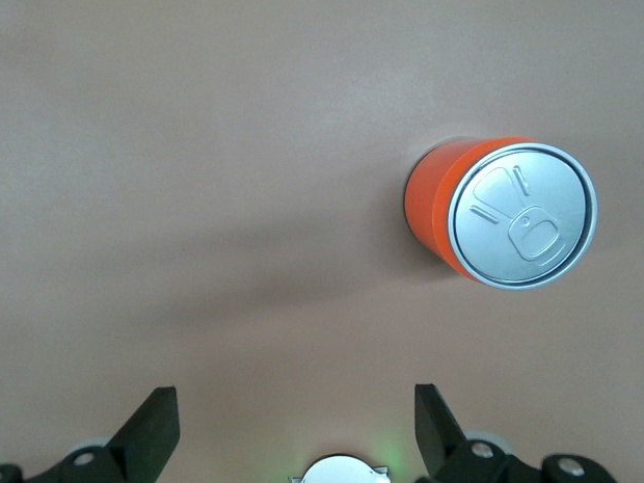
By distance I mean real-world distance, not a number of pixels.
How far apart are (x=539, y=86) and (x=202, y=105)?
19.84 inches

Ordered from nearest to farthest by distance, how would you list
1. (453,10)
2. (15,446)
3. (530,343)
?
(453,10) < (530,343) < (15,446)

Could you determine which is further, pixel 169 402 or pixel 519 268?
pixel 519 268

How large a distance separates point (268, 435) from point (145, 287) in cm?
34.8

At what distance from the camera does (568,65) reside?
1.917ft

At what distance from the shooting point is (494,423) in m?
0.718

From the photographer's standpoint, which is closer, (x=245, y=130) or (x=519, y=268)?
(x=519, y=268)

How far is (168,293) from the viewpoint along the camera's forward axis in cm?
67.3

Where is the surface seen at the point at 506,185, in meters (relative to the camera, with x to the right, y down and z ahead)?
(0.197, -0.060, 0.427)

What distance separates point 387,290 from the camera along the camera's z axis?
0.666m

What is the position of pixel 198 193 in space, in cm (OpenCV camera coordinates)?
(-19.4, -7.5, 63.5)

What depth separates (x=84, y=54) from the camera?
591 millimetres

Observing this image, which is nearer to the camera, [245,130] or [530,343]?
[245,130]

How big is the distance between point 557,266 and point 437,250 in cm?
13.3

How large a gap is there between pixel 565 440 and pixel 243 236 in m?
0.687

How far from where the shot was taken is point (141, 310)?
681mm

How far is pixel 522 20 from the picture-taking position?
0.572 meters

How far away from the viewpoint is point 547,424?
28.22 inches

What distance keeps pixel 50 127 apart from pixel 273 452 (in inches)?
26.29

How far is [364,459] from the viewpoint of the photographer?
741 mm

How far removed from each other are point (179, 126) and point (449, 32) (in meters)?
0.422

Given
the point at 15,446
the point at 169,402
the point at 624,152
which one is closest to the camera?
the point at 169,402

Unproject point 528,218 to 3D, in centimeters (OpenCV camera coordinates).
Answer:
(22.4, -2.5, 43.4)
